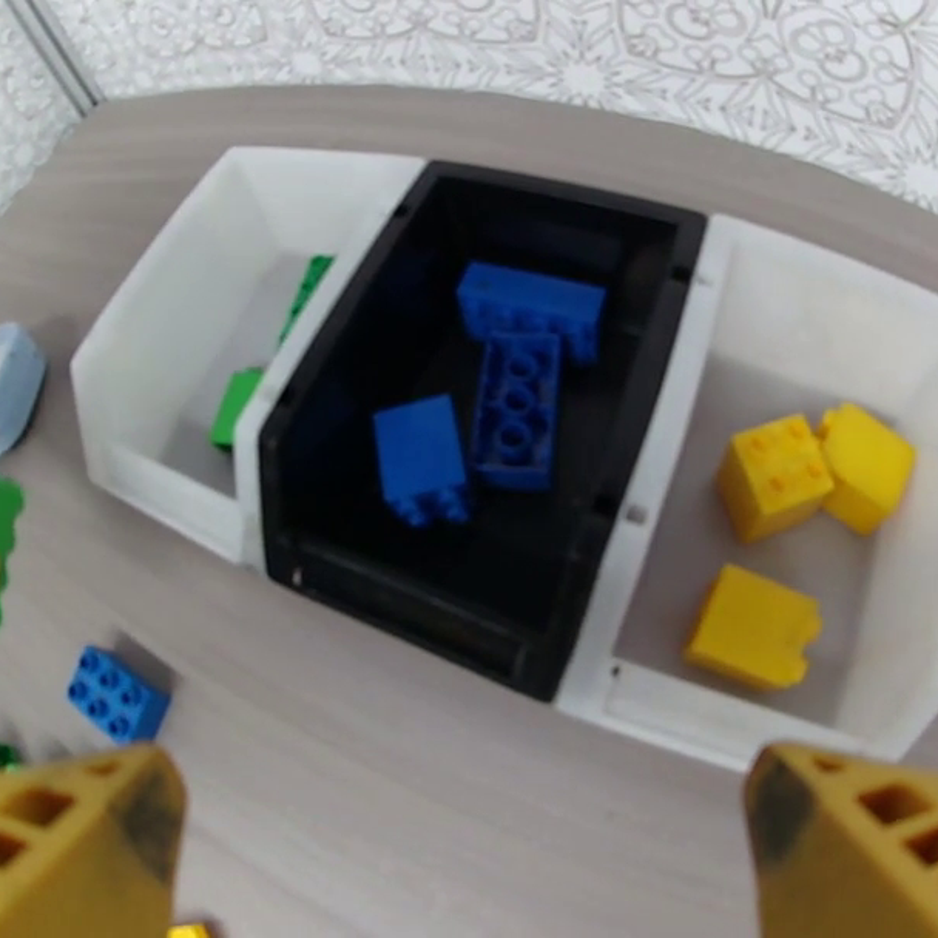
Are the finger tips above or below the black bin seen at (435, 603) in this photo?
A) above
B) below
B) below
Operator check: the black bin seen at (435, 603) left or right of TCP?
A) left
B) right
A) left
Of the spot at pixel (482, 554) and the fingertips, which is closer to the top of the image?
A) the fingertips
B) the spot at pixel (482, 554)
B) the spot at pixel (482, 554)
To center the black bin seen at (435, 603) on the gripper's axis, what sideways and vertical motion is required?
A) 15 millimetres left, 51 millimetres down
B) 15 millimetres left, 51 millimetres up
A) 15 millimetres left, 51 millimetres down
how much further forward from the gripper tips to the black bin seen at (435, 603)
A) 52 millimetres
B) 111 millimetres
B) 111 millimetres
